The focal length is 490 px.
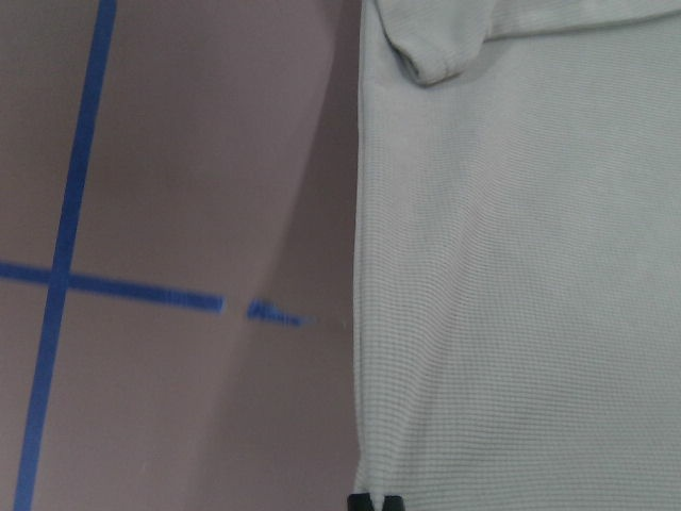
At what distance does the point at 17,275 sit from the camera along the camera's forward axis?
11.05 inches

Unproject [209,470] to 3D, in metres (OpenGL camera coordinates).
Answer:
(-0.080, -0.128, -0.299)

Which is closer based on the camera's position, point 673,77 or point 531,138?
point 531,138

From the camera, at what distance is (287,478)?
306 millimetres

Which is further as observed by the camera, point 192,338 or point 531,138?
point 192,338

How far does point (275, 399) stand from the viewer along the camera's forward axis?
0.30 m

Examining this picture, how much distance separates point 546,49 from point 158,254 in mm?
259

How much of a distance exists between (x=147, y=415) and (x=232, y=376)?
0.05 meters

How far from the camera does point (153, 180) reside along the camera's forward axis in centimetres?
28.6

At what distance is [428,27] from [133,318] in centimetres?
23.5

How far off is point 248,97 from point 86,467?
238 mm

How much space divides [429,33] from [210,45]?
126mm

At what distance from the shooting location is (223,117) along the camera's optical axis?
290 millimetres

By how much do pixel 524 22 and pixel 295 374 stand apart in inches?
9.72

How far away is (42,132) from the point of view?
0.916 feet

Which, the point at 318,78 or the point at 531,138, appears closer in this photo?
the point at 531,138

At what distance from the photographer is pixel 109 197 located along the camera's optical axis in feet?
0.93

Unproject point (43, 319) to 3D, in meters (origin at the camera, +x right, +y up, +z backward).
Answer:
(-0.171, -0.035, -0.283)

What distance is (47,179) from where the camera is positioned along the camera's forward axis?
280 millimetres

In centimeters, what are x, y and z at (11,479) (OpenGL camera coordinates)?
(-19.3, -12.9, -28.7)

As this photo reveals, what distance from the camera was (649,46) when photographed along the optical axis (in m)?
0.30
